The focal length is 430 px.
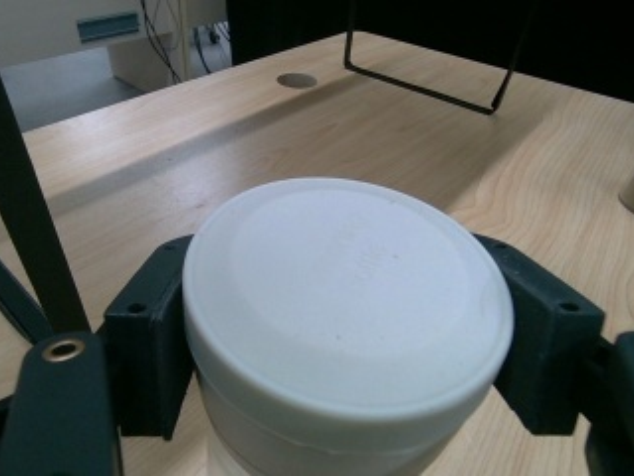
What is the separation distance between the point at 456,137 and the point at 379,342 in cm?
45.0

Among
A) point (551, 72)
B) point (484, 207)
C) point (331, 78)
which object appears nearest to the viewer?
point (484, 207)

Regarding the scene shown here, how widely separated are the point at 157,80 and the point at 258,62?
142.1 centimetres

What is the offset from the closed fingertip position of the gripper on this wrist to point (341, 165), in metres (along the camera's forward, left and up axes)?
(0.301, -0.022, 0.077)

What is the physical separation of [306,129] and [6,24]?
47.89 inches

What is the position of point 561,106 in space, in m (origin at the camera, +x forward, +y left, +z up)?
(0.564, -0.306, 0.166)

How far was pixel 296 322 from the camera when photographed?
2.72 inches

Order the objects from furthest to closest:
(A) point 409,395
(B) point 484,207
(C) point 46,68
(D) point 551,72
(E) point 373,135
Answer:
(C) point 46,68
(D) point 551,72
(E) point 373,135
(B) point 484,207
(A) point 409,395

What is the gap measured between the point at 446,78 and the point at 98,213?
492mm

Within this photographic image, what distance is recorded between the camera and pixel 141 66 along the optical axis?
185.5cm

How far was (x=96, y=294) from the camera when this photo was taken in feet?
0.892

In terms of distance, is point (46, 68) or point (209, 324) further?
point (46, 68)

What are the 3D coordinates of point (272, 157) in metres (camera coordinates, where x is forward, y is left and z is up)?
(0.416, 0.044, 0.078)

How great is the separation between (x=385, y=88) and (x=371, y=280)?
1.755 feet

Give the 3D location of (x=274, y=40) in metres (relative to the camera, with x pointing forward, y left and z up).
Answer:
(1.463, 0.147, 0.673)

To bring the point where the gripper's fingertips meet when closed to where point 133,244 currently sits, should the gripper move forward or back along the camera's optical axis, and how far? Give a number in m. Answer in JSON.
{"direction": "forward", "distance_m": 0.196}

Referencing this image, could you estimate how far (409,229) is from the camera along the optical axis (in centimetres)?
9.0

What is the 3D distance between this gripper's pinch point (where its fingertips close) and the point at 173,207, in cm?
26.4

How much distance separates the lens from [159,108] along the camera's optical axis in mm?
478

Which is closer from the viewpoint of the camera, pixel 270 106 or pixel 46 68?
pixel 270 106

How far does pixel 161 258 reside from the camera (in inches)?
3.41

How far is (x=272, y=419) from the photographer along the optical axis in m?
0.062

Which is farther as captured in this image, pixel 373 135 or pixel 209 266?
pixel 373 135

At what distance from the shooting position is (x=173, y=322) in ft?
0.246

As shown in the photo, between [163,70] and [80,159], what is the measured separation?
61.74 inches

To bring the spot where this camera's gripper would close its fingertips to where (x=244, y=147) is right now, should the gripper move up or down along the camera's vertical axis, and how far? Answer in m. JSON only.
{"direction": "up", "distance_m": 0.098}

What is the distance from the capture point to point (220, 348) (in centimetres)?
6.4
